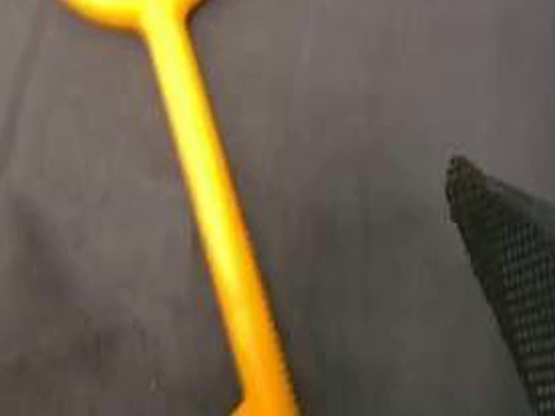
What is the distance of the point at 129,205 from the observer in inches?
6.72

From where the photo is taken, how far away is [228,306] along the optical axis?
6.38 inches

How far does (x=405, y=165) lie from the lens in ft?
0.612

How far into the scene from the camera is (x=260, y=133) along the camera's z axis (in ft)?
0.595

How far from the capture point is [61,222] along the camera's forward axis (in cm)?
16.7

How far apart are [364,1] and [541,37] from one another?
4.8 centimetres

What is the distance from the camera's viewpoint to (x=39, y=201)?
16.6 centimetres

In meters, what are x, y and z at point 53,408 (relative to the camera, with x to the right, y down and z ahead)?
(-0.057, 0.039, 0.159)

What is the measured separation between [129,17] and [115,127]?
0.023 m

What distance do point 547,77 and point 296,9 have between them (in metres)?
0.069

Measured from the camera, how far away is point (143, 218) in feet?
0.560

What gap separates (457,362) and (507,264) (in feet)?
0.212

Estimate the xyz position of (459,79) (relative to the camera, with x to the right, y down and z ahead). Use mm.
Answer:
(48, -26, 192)

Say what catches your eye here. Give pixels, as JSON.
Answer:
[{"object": "yellow plastic hanger", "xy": [155, 11]}]

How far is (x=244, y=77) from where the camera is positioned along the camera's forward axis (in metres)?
0.183
